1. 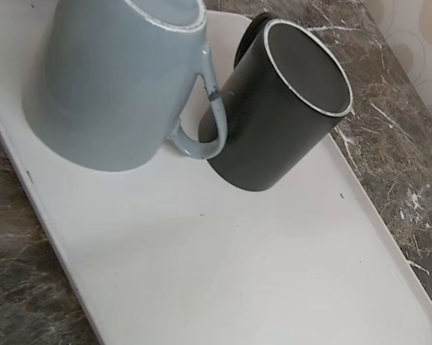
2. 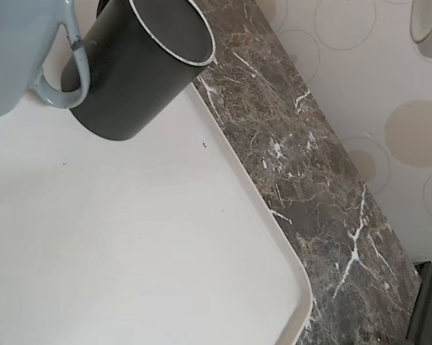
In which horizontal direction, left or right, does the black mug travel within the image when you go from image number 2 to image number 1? right
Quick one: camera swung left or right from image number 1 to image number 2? right
